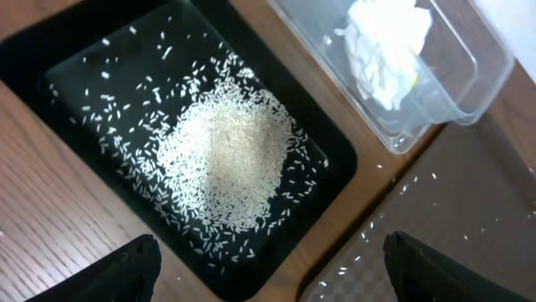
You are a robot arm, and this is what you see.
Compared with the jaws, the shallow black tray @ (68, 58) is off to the left.
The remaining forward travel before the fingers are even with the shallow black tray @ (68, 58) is 180 mm.
